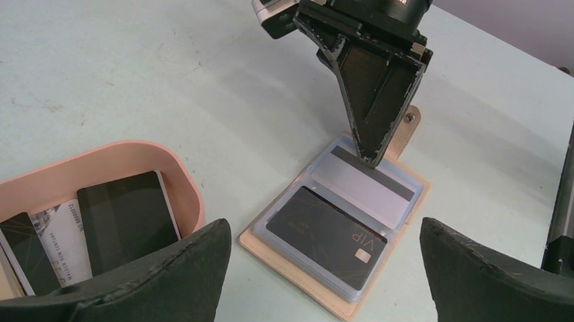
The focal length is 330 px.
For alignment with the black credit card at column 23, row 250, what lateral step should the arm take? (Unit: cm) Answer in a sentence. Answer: The side-to-side move that centers the gripper on the black credit card at column 23, row 250 is 19.5 centimetres left.
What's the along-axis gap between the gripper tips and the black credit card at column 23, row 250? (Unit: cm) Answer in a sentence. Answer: The gripper's remaining advance to be level with the black credit card at column 23, row 250 is 2.2 centimetres.
